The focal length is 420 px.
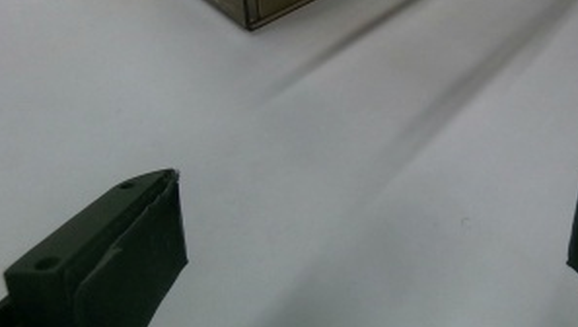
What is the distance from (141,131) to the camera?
0.194m

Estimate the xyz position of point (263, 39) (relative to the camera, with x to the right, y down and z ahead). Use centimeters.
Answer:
(-1.3, -6.7, 22.9)

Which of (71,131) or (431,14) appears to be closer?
(71,131)

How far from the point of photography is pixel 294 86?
209 mm

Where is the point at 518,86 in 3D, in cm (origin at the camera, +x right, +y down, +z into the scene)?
(11.9, -4.0, 20.7)

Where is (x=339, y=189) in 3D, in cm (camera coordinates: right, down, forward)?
(2.1, 1.1, 17.4)

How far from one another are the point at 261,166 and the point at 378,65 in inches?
3.39

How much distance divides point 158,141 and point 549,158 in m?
0.175

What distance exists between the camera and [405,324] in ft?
0.465

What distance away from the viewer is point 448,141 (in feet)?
0.614

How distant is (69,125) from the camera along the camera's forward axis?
19.7 centimetres

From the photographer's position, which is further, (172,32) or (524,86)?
(172,32)

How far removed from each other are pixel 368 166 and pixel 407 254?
0.042m

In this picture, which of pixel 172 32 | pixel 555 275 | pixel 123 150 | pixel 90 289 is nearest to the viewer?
pixel 90 289

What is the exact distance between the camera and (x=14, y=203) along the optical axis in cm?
17.4

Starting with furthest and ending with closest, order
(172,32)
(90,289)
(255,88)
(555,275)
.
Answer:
(172,32), (255,88), (555,275), (90,289)

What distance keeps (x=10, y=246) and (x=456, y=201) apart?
0.555ft

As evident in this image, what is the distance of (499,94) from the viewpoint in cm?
20.4

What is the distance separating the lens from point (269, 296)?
0.489 feet

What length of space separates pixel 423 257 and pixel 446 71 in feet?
0.353

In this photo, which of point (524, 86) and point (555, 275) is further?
point (524, 86)

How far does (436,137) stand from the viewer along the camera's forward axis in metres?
0.189

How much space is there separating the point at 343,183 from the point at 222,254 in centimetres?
5.5
